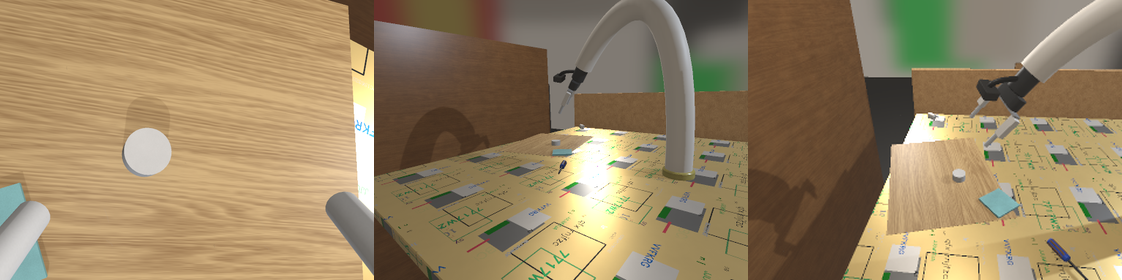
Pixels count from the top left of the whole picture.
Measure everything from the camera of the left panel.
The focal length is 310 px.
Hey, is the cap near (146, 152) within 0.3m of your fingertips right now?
Yes
